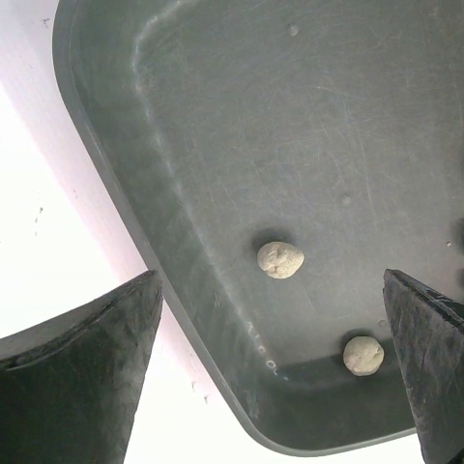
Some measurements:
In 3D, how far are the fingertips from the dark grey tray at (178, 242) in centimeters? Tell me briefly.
Approximately 12 centimeters.
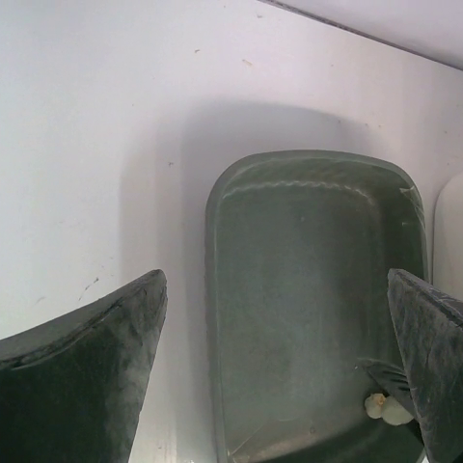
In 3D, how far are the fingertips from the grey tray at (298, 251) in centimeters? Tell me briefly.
Approximately 27 centimeters.
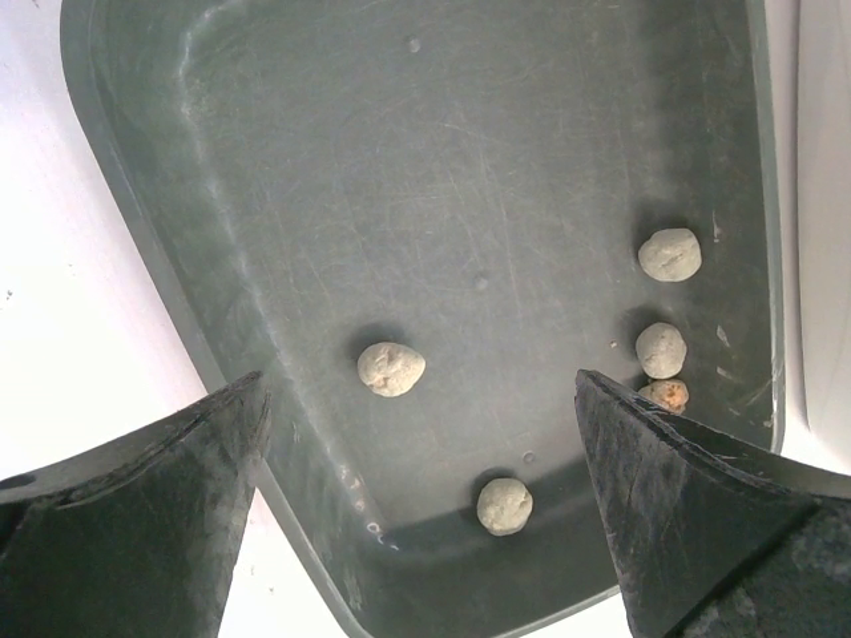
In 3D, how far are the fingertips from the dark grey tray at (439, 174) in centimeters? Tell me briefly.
Approximately 14 centimeters.
